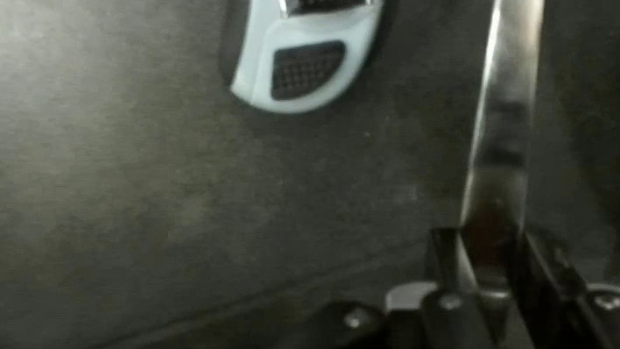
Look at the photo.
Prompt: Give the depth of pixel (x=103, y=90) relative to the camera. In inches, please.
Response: 7.3 inches

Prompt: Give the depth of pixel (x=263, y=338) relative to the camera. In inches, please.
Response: 8.8 inches

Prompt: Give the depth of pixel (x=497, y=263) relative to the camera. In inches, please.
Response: 6.6 inches

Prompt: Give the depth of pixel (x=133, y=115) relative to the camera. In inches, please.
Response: 7.5 inches

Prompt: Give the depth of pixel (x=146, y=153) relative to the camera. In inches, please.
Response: 7.7 inches

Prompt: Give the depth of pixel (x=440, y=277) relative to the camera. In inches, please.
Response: 5.6 inches

